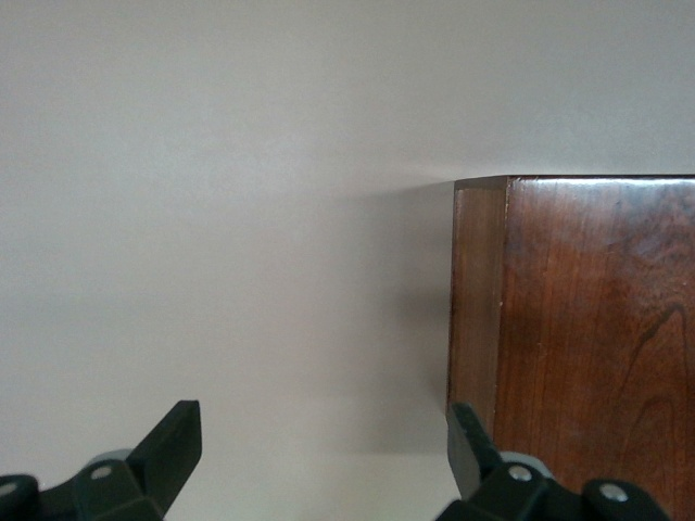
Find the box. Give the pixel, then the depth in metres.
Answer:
(586, 327), 0.380 metres

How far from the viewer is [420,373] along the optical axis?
0.61 m

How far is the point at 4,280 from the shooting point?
60.6 centimetres

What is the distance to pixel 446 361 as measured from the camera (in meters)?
0.61

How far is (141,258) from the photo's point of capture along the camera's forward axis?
596 millimetres

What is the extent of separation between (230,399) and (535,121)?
22.95 inches

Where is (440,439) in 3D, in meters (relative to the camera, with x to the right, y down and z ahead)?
(0.135, 0.262, 0.632)

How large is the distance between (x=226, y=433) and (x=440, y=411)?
1.069 ft

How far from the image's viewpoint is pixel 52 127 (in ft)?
1.86

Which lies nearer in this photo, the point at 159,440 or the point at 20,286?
the point at 159,440

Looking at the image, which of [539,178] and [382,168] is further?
[382,168]

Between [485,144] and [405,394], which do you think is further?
[405,394]

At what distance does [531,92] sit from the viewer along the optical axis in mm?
545

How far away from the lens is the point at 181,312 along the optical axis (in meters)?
0.61

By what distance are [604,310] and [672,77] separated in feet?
1.23

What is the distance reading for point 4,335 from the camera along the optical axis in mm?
621

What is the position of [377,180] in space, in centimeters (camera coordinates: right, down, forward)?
(3.6, -11.4, 57.0)

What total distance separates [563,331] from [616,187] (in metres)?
0.13
